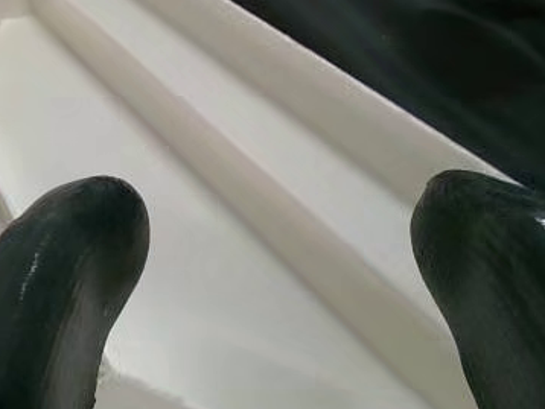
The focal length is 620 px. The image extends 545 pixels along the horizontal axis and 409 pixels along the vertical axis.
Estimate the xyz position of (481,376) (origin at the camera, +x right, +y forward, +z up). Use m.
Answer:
(0.026, 0.082, -0.022)

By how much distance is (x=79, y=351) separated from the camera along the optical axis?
71 millimetres

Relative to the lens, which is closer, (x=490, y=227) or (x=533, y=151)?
(x=490, y=227)

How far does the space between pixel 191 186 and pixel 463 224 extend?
0.449 ft

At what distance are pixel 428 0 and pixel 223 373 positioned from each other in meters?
0.21

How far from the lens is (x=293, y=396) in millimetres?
155

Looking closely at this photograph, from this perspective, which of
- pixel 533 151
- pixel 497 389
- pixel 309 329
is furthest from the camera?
pixel 533 151

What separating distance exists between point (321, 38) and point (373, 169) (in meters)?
0.09

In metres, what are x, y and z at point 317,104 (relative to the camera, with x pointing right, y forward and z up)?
(0.016, 0.217, 0.035)

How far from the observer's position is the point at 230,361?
6.38 inches

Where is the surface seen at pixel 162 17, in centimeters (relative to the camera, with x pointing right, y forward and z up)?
(-5.1, 27.9, 8.7)

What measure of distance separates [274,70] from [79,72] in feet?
0.30

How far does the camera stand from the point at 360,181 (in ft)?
0.68

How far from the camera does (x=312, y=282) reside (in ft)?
0.59

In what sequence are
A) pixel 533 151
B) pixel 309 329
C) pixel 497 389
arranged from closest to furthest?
pixel 497 389
pixel 309 329
pixel 533 151

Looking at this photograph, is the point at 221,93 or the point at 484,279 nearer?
the point at 484,279

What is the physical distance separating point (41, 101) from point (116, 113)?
0.04 metres

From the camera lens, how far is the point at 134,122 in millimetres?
237

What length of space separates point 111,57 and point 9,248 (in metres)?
0.20

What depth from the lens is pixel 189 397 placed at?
0.15 m

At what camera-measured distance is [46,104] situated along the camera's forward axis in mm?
247

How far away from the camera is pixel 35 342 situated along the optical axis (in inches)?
2.38

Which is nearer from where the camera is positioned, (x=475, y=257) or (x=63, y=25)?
(x=475, y=257)
